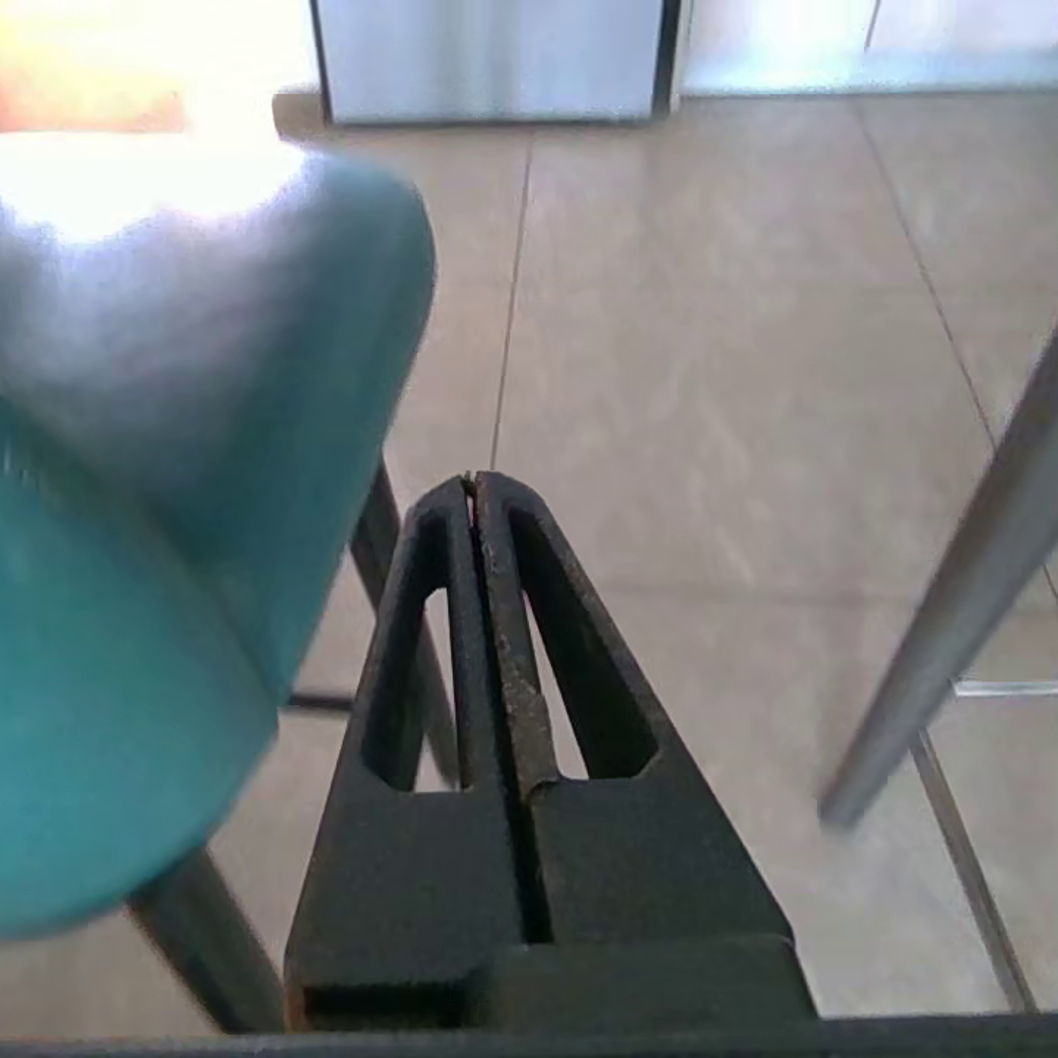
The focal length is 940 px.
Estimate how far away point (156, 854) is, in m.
0.296
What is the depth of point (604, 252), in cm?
150.1
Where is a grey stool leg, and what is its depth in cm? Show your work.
Position in the image: (188, 913)
Opposite edges: (179, 976), (253, 932)
Size in pixels = √((253 - 179)² + (976 - 932)²) = 86 px
Physical size ≈ 3.6 cm
Depth = focal length · physical size / size in pixels = 940 · 3.6 / 86 = 39.3 cm
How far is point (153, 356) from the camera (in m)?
0.342
